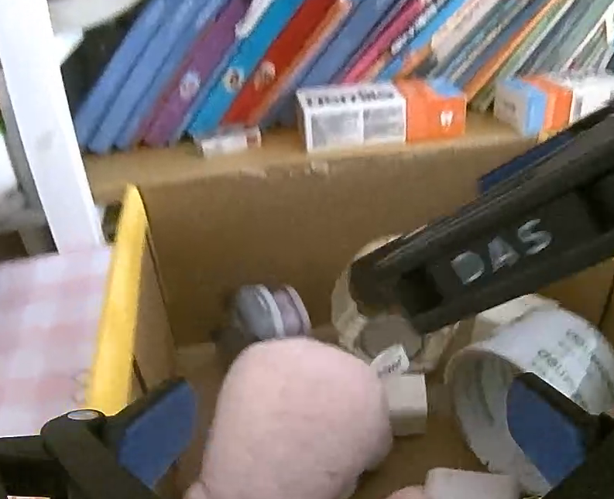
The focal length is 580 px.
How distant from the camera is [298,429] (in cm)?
22.7

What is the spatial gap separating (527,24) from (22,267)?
0.505 metres

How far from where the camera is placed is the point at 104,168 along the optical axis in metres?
0.493

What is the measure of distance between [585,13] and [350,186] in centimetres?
37.7

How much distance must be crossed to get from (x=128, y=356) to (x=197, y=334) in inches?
5.45

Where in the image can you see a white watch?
(391,322)

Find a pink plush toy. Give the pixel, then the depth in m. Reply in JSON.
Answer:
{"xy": [302, 430], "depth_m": 0.228}

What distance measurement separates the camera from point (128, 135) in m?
0.502

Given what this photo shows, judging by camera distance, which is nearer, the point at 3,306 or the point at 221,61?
the point at 3,306

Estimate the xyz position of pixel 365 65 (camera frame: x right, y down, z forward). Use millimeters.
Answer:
(52, -166, 504)

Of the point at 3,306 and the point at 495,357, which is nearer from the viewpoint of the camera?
the point at 495,357

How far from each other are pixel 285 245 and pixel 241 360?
4.33 inches

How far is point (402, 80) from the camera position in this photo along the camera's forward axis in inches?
20.27

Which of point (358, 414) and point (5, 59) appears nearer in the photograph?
point (358, 414)

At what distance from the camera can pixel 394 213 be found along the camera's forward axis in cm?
33.5

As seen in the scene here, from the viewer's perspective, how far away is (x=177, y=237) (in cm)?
32.1

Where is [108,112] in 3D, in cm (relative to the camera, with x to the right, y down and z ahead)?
(-17.8, -12.0, 48.6)

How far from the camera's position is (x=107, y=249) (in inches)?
17.91

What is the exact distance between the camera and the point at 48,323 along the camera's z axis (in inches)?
14.92

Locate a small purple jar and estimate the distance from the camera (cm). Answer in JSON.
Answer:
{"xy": [271, 314], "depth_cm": 28.9}
